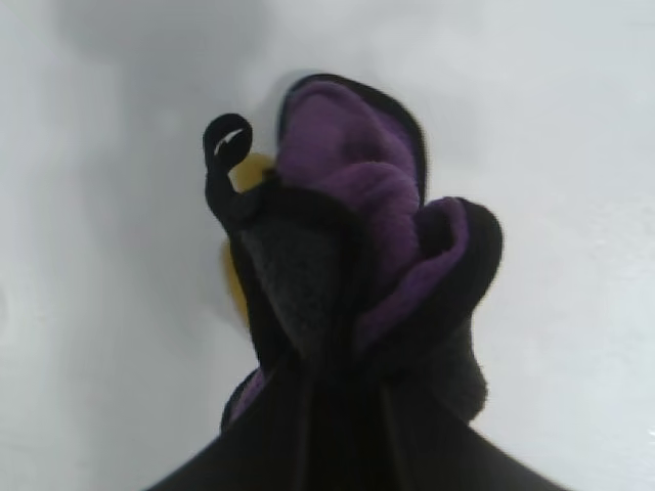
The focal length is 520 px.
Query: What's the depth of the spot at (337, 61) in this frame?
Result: It's about 205 millimeters away.
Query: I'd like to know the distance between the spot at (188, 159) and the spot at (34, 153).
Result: Looks like 70 millimeters.
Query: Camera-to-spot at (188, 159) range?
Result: Around 217 millimeters.
